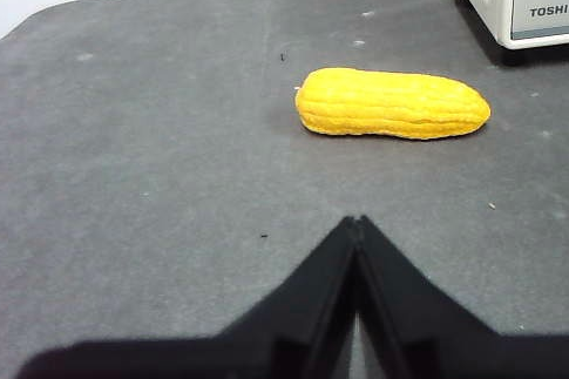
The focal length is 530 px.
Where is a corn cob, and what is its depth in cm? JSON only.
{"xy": [392, 103], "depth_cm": 36.0}
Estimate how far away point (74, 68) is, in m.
0.543
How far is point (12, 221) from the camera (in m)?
0.341
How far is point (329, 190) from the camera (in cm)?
33.6
